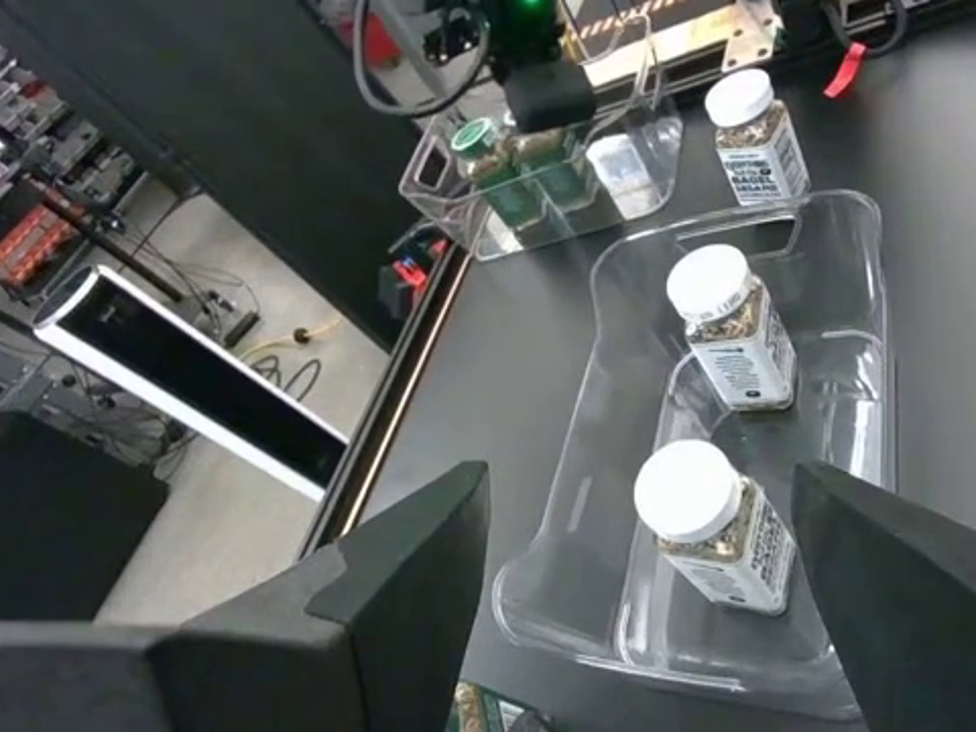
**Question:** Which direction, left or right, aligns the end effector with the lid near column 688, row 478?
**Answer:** right

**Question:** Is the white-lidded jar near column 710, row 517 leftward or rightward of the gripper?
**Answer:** right

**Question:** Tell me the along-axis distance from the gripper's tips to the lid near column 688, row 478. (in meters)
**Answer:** about 0.157 meters

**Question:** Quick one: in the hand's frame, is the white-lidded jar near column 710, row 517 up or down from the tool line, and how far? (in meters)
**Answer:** 0.095 meters down

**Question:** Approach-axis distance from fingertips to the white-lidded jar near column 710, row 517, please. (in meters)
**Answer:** about 0.140 meters

